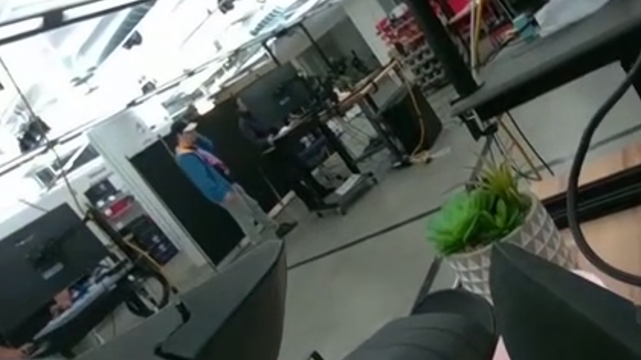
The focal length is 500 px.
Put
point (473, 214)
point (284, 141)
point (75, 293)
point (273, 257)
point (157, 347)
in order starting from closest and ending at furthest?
point (157, 347) → point (273, 257) → point (473, 214) → point (75, 293) → point (284, 141)

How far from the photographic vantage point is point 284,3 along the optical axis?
519.3 centimetres

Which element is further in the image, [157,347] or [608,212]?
[608,212]

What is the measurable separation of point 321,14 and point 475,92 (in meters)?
4.415

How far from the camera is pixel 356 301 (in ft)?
10.161

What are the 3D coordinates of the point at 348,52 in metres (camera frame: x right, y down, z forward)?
(0.305, -1.347, 5.212)

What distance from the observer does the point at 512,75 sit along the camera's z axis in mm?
1031

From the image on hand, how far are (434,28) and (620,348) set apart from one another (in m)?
1.065

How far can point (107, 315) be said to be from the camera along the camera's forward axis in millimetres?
2955

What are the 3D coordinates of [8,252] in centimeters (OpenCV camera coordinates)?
(-173.5, 40.4, 282.5)

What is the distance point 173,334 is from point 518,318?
0.061 metres

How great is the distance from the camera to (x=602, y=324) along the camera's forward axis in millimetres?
67

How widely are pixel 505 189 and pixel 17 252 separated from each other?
9.827ft

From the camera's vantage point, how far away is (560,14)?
111.1 centimetres

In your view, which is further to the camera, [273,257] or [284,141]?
[284,141]

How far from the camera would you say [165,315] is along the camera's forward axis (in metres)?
0.073

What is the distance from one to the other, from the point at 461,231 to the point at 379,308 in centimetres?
235.4

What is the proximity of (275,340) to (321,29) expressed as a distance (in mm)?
5365

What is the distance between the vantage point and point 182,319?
7.0cm

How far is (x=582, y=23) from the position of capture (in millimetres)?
1030

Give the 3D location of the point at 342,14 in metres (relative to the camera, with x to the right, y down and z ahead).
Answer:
(0.240, -1.748, 5.196)

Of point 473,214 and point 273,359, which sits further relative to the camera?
point 473,214

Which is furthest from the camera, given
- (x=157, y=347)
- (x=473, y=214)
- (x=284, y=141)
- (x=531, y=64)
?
(x=284, y=141)
